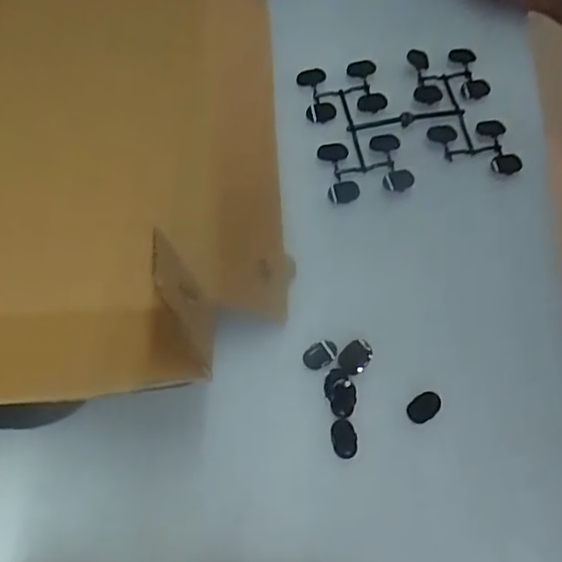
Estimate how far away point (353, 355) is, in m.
0.32
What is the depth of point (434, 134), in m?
0.37
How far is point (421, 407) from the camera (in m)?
0.31
